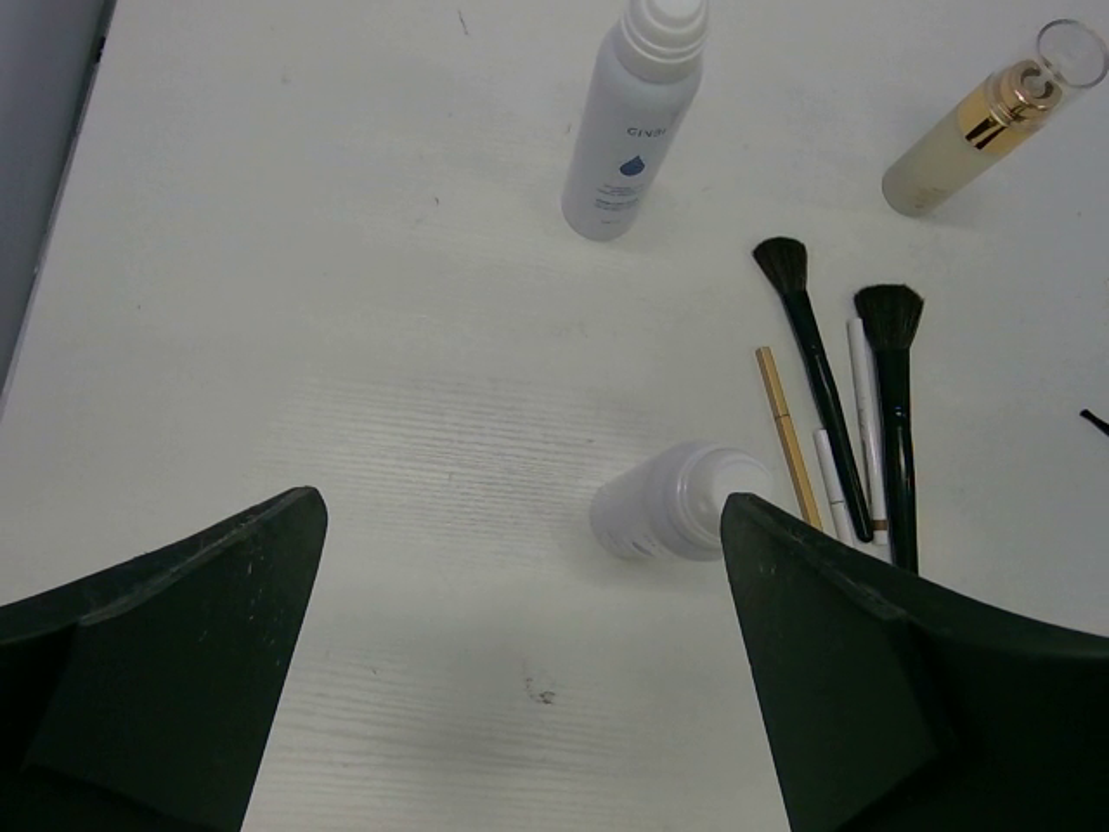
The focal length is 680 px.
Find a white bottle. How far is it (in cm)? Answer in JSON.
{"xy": [645, 82], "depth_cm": 25.5}
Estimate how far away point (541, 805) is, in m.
0.32
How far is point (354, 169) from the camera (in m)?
0.37
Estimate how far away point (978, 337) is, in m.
0.39
